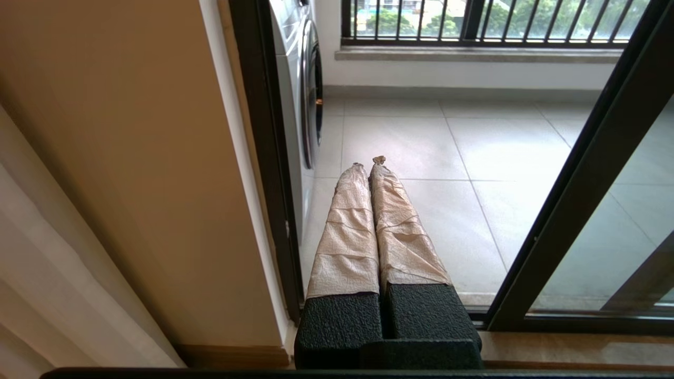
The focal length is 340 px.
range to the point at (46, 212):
0.54 m
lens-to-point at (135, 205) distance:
0.61 m
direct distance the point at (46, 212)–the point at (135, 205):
0.12 m
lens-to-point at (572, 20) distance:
2.08 m
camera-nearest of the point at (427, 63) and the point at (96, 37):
the point at (96, 37)
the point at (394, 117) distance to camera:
2.04 m
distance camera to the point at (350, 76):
2.20 m
